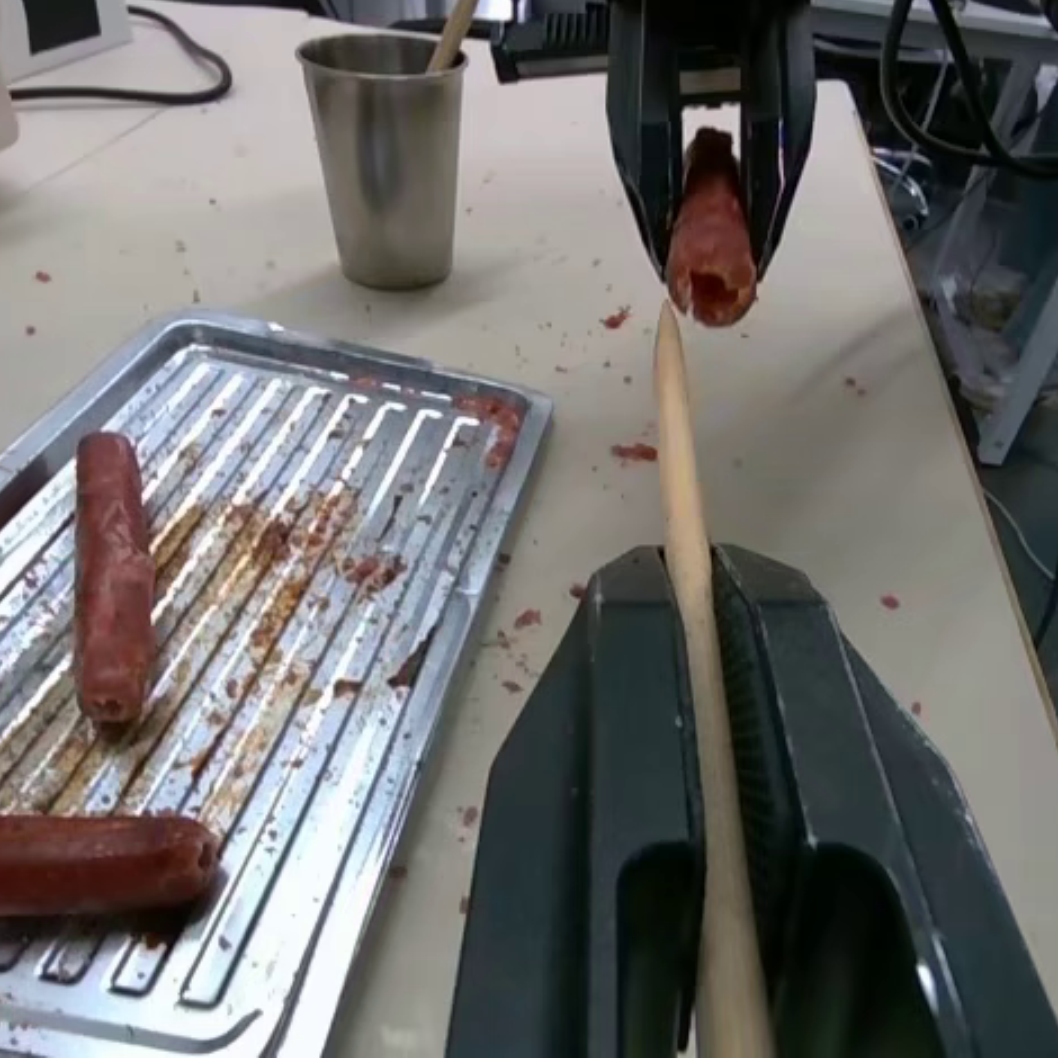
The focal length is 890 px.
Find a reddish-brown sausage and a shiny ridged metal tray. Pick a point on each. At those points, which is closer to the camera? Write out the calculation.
Reddish-brown sausage: pixel (710, 271), depth ≈ 15.5 cm
Shiny ridged metal tray: pixel (332, 485), depth ≈ 26.6 cm
Comparison: 15.5 < 26.6
Closer to the camera: reddish-brown sausage
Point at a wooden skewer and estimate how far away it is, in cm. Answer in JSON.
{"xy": [730, 1014], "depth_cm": 6.4}
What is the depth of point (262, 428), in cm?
28.3
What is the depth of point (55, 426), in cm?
26.6
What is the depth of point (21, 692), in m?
0.201
